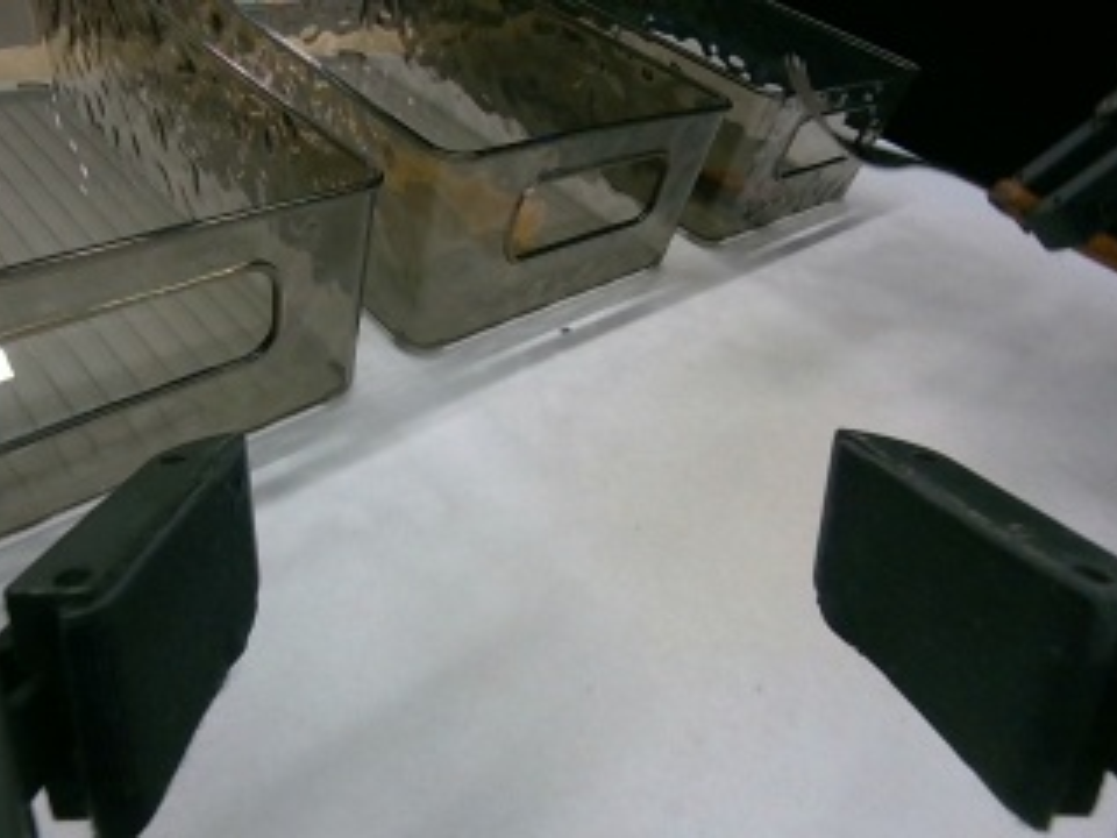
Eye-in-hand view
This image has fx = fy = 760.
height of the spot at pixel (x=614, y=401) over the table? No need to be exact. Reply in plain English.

Its height is 0in.

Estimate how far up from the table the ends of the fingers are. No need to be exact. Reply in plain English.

The tips are 4in up.

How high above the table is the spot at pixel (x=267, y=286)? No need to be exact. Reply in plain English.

It's 2in up.

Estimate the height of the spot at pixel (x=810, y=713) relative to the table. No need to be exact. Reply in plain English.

Its height is 0in.

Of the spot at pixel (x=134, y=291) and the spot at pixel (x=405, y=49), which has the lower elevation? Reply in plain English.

It's the spot at pixel (x=405, y=49).

